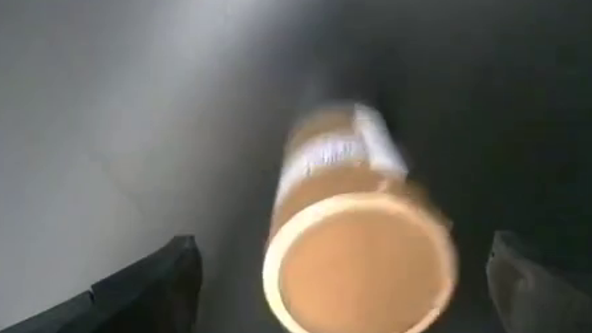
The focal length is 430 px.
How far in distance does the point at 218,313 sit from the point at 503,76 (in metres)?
0.224

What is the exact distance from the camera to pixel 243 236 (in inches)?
10.19

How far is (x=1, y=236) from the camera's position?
0.868 feet

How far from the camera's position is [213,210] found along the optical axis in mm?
252

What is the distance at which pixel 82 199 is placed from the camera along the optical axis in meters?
0.251

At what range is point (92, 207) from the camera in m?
0.253

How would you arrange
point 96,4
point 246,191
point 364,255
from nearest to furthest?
point 364,255, point 96,4, point 246,191

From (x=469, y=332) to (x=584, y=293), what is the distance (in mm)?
244

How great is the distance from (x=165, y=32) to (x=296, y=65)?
66mm

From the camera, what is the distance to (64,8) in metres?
0.208

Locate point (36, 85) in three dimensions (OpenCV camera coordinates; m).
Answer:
(-0.133, -0.041, 0.224)

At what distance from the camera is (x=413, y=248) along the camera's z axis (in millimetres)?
127

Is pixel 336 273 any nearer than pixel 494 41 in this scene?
Yes

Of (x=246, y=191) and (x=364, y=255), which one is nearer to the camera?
(x=364, y=255)

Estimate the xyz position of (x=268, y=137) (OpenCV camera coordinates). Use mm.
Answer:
(-14, -15, 232)

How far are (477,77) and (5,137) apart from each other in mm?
252

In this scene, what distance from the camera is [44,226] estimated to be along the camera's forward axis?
0.260 meters

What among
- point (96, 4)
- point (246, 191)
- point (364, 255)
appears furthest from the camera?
point (246, 191)

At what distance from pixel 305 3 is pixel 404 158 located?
0.314 ft

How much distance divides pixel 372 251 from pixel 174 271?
0.065 metres

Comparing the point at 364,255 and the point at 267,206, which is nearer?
the point at 364,255

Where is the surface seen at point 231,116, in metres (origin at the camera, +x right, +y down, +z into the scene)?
(-0.034, -0.026, 0.228)

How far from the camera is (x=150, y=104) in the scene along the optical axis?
22.6 centimetres
